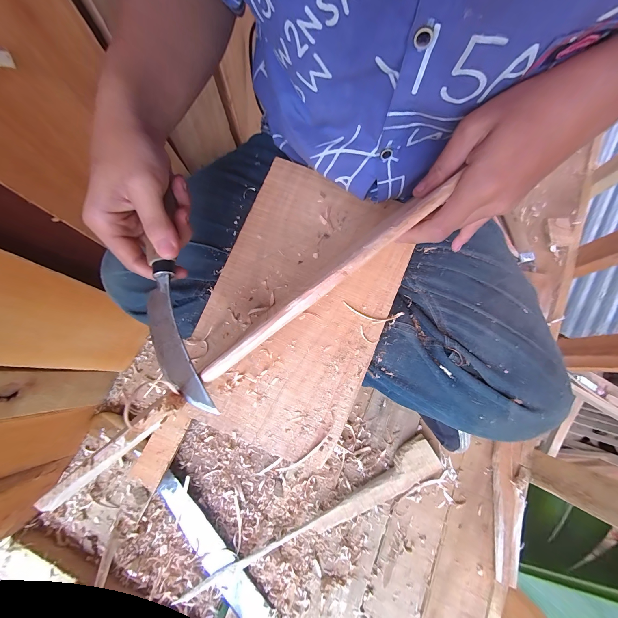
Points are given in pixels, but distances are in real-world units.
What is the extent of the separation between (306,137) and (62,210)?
0.886 feet

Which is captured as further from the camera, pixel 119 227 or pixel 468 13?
pixel 119 227

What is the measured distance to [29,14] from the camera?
0.206m

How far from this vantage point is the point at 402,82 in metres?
0.194

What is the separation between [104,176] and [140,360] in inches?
15.02

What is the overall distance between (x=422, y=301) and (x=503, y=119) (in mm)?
176

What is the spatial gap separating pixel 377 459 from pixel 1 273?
53.4 centimetres

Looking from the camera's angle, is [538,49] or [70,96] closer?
[538,49]

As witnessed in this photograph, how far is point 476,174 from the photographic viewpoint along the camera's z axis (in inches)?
7.17

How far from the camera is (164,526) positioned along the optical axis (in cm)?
42.0

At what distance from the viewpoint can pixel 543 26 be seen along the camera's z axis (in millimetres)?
149

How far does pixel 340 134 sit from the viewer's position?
27.6 cm

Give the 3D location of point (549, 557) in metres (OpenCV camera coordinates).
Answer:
(0.610, 0.630, 0.669)

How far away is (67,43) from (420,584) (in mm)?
767

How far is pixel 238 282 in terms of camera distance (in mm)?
315

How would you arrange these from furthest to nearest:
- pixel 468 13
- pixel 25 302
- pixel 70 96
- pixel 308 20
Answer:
pixel 25 302 > pixel 70 96 > pixel 308 20 > pixel 468 13

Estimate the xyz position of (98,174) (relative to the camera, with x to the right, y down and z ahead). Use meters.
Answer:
(-0.152, -0.097, 0.190)

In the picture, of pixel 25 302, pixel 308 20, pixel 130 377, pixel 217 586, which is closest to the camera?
pixel 308 20

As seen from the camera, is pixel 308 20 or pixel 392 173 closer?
pixel 308 20

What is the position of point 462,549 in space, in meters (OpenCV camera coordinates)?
(0.237, 0.370, 0.406)

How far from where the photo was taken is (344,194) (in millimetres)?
324

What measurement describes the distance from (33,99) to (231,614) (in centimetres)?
66.3

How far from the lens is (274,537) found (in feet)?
1.340
